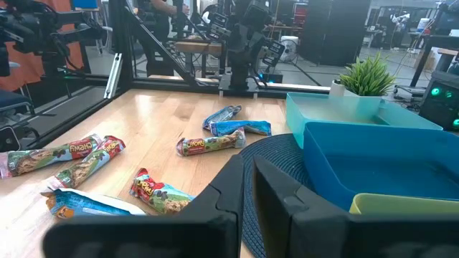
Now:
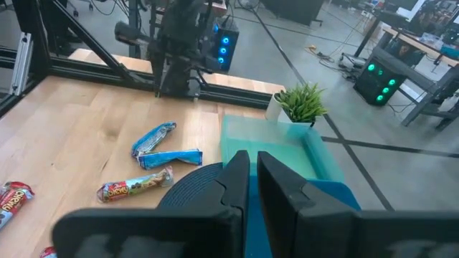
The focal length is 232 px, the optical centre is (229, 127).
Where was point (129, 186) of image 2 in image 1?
[205, 140]
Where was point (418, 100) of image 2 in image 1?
out of view
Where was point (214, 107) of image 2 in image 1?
[273, 101]
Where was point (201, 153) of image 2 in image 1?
[269, 124]
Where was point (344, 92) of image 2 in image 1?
hidden
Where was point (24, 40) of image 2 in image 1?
[117, 59]
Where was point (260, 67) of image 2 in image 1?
hidden
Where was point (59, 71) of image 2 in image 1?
[139, 83]
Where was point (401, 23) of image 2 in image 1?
[458, 43]
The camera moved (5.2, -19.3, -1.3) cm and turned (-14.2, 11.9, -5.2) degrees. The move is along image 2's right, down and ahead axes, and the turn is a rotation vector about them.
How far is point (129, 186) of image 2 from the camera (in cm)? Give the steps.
Same point in image 1: (205, 140)
Lens distortion: small
With the camera's turn undone = (205, 140) rotated by (14.2, -11.9, 5.2) degrees = (155, 76)
Parallax in y = 76 - 186 = -110 px
Pixels from centre = 76 - 127 = -51 px
Depth = (focal length * move down - pixels from centre * move ahead) / parallax = (232 * (-19.3) - (-51) * (-1.3)) / (-110) = (-4477.6 - 66.3) / (-110) = -4543.9 / (-110) = 41.3 cm
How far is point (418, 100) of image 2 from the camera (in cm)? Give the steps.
Same point in image 1: out of view, so can't triangulate
Depth ≈ 359.3 cm
